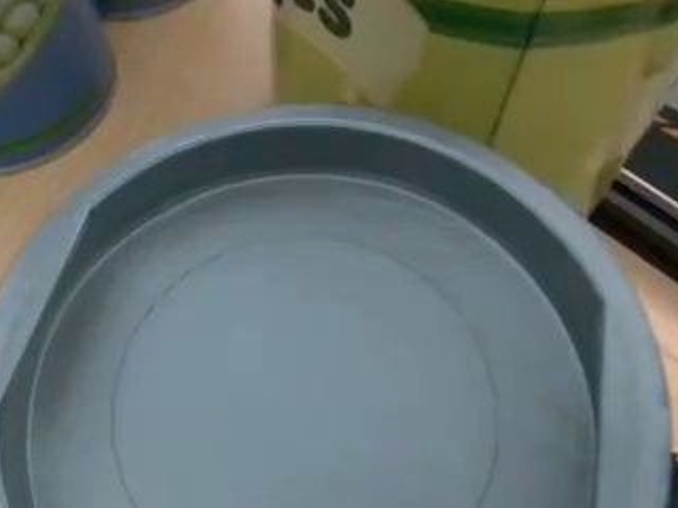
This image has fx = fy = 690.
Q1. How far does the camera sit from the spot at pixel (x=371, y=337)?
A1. Roughly 80 millimetres from the viewpoint.

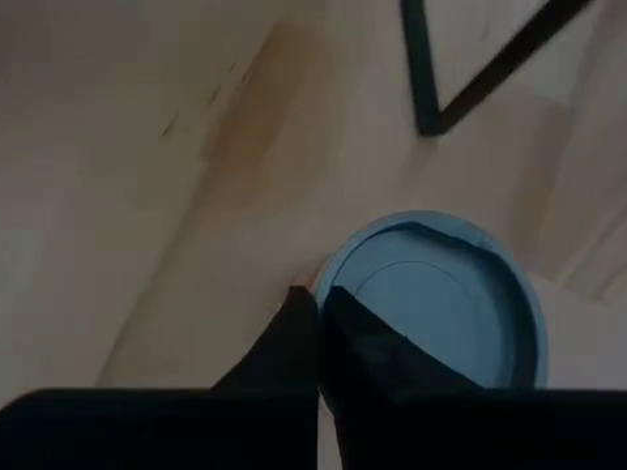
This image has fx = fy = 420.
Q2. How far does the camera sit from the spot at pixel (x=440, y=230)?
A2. Roughly 114 millimetres from the viewpoint.

